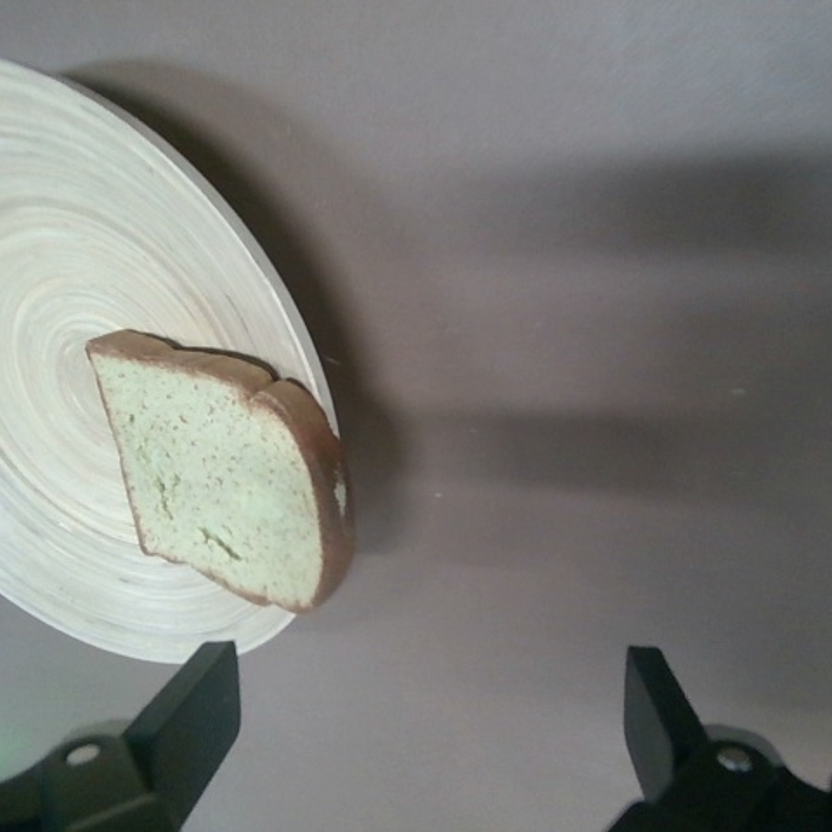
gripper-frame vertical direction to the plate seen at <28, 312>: up
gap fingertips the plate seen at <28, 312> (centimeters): 29.4
